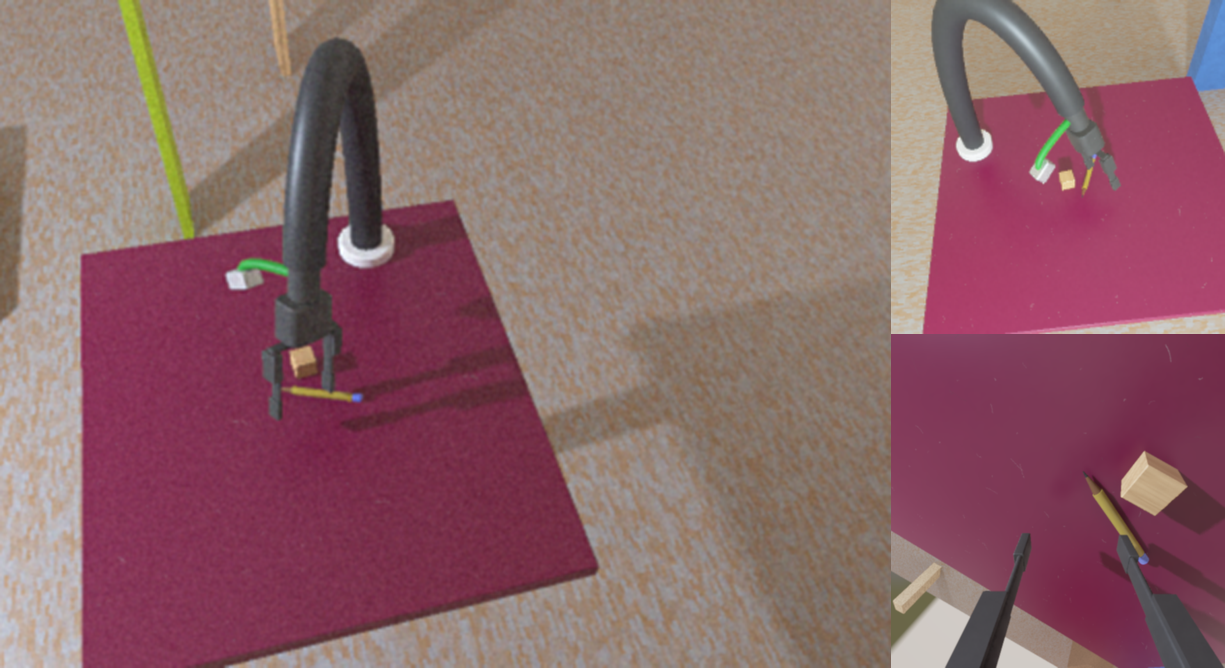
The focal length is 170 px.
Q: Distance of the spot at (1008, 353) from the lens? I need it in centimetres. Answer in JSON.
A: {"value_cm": 13.0}
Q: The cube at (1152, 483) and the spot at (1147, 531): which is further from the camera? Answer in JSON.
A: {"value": "spot at (1147, 531)"}
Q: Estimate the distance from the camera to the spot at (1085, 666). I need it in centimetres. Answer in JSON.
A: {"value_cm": 188.0}
